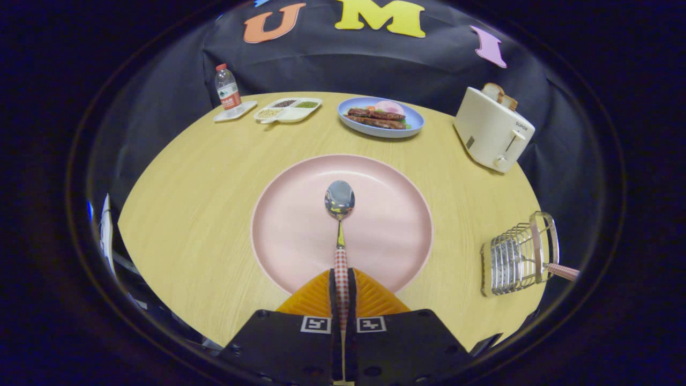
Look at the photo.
Length of the straight line joining point column 447, row 204 and point column 313, row 302?
a: 0.229 m
b: 0.134 m
Answer: a
What's the depth of point column 371, row 123 in this frame?
a: 0.098 m
b: 0.313 m
c: 0.175 m
Answer: b
How far does the camera sit from point column 447, row 204?
a: 0.159 m
b: 0.328 m
c: 0.110 m
d: 0.228 m
Answer: d
What is the Euclidean distance between point column 371, row 123 and point column 389, row 88?
a: 0.391 m
b: 0.205 m
Answer: a
I need to know: is point column 304, row 195 over 0.54 m from the camera?
a: No
b: Yes
Answer: a
